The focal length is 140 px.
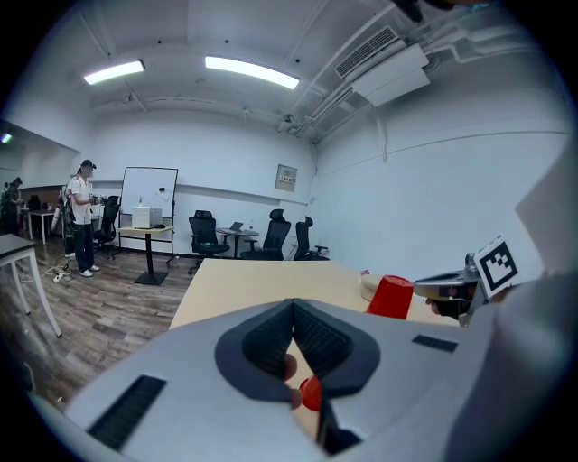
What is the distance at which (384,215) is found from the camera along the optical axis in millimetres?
1532

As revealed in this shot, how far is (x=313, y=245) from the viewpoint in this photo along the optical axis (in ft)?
9.55

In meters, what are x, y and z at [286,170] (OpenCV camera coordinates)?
(-0.042, -1.381, 2.832)

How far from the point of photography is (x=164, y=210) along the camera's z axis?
1922 mm

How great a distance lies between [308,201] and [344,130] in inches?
66.67

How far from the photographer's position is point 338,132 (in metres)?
2.30

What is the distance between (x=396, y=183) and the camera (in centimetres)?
136.5

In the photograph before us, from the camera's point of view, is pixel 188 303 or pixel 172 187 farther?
pixel 172 187

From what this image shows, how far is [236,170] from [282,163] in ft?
3.24

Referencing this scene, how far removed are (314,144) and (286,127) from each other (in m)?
0.80

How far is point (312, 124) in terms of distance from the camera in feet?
7.76

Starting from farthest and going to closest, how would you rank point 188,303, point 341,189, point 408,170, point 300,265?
point 341,189, point 408,170, point 300,265, point 188,303

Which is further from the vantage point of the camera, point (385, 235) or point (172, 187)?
point (172, 187)

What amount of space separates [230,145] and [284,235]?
6.886 ft

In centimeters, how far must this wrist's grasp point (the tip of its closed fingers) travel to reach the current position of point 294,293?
46.3

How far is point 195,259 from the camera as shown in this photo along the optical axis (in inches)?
95.14

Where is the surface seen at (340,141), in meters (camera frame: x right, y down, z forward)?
(0.996, -1.786, 2.269)

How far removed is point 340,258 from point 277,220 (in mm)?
1219

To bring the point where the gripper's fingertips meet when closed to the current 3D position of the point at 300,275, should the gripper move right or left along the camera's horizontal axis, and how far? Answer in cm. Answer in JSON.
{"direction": "right", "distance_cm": 5.6}

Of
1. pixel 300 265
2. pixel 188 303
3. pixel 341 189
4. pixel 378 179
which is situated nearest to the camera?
pixel 188 303

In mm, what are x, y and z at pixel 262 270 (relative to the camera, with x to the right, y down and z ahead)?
(-145, 207, 730)

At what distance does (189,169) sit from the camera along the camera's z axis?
6.945 feet

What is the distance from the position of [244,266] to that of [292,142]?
10.030 feet

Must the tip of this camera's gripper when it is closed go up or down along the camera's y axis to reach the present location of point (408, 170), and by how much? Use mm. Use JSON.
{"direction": "up", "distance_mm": 781}

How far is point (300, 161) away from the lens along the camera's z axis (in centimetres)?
290.6

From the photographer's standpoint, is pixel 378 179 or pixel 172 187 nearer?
pixel 378 179

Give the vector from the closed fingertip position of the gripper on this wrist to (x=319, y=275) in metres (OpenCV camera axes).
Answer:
(0.169, 0.195, 0.651)
